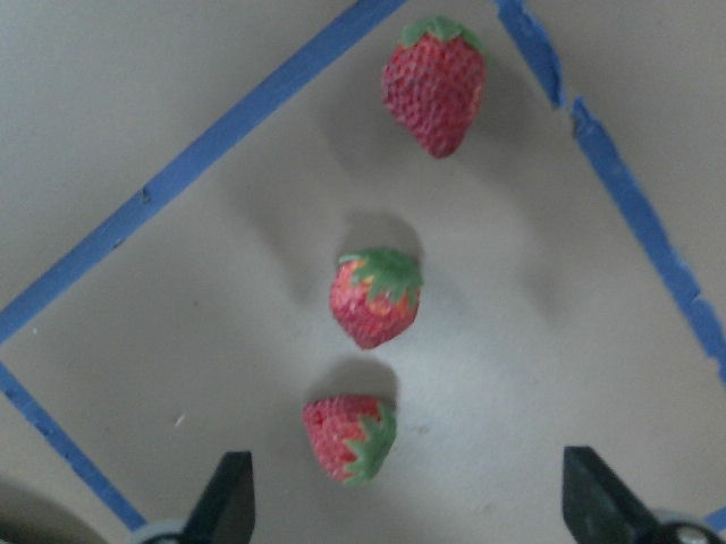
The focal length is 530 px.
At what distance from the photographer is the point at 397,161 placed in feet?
0.598

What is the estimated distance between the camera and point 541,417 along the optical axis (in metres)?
0.204

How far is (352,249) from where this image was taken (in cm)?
19.2

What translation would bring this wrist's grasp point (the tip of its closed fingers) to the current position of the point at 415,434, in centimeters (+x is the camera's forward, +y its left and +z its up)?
(5.0, -0.8, -0.6)

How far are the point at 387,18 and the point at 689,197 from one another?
0.118 meters

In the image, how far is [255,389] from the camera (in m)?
0.209

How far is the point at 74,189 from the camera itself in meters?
0.192

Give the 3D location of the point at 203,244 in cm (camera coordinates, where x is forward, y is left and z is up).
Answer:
(19.4, 5.9, 1.1)

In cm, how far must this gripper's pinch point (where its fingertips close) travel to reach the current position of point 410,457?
5.5

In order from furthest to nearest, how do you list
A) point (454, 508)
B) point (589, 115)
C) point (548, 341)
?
1. point (454, 508)
2. point (548, 341)
3. point (589, 115)

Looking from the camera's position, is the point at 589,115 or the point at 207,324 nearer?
the point at 589,115

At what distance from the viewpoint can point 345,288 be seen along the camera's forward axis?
172mm

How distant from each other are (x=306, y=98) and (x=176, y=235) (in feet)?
0.227

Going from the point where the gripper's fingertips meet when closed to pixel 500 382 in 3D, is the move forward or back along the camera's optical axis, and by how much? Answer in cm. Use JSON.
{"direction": "forward", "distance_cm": 4.1}

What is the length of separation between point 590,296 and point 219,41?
6.16 inches

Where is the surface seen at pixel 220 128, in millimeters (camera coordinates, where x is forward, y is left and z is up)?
(183, 50, 50)

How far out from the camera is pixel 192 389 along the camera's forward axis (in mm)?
210

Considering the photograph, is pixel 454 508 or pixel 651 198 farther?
pixel 454 508

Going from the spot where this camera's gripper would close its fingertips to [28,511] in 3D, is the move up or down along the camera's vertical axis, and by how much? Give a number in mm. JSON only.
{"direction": "down", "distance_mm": 48}

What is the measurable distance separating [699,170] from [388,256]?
0.358 ft

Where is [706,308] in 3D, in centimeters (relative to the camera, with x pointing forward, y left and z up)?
(18.9, -12.3, -1.3)

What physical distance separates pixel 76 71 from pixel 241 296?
0.315ft

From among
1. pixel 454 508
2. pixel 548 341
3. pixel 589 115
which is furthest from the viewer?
pixel 454 508

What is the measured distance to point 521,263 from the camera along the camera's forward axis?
18.9 cm

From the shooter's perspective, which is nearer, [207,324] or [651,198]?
[651,198]

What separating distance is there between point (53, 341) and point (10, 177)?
6.5 centimetres

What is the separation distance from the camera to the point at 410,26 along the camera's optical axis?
15.4 centimetres
